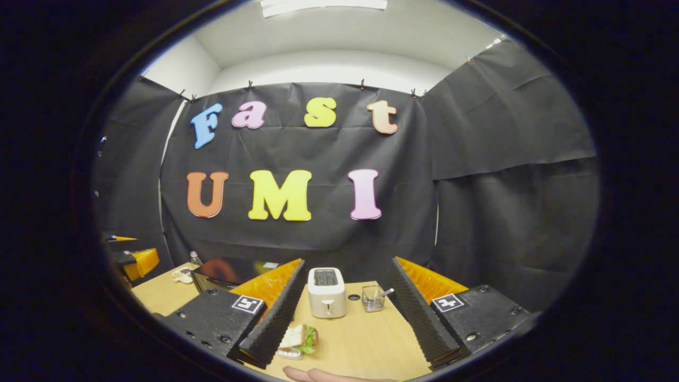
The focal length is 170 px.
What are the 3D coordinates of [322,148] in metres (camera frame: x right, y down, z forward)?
(-0.116, -0.304, 0.957)

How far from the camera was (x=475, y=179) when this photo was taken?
616 millimetres

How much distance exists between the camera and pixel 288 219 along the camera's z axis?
0.901 meters

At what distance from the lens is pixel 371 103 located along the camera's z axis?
1.005m

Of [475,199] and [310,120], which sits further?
[310,120]

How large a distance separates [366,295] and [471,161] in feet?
2.702

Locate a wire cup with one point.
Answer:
(373, 298)

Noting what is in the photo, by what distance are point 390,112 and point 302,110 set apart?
588 millimetres

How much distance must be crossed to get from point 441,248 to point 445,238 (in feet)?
0.266

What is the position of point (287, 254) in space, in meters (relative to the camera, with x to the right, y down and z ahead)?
(-0.305, 0.383, 0.868)

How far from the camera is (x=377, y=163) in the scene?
96.3 cm

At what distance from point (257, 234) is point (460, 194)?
113.2 cm

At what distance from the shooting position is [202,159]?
0.804m

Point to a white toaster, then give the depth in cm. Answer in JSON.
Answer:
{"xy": [326, 292], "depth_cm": 46.1}

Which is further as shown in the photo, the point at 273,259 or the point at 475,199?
the point at 273,259

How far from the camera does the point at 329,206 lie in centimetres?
93.1

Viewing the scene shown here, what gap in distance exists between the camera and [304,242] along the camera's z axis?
0.895 metres

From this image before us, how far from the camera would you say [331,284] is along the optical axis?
20.31 inches

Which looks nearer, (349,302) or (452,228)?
(349,302)

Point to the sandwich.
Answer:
(298, 339)
